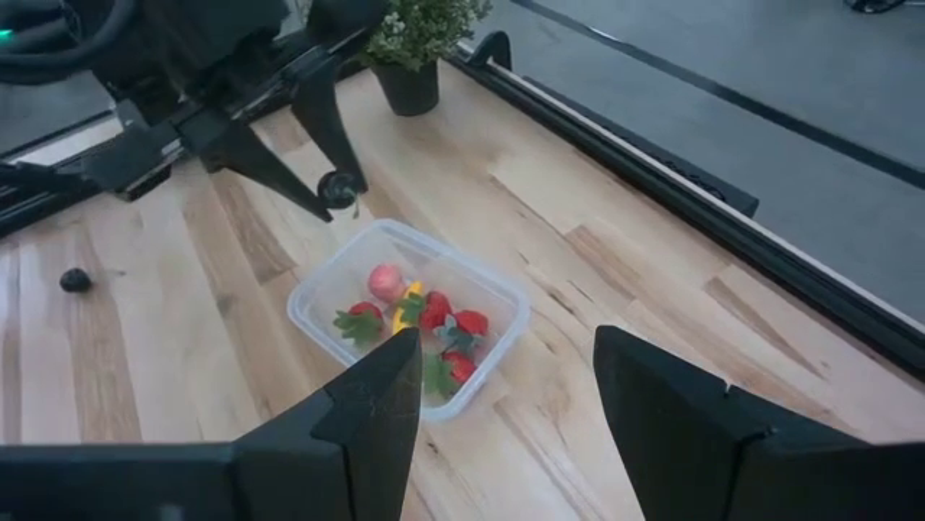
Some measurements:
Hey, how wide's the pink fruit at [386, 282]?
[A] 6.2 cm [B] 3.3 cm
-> B
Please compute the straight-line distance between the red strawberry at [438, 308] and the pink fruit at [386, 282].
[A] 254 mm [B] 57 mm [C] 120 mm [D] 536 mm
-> B
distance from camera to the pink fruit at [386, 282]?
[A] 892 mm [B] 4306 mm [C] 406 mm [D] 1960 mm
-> C
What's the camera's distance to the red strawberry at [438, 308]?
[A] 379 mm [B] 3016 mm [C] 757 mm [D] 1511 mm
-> A
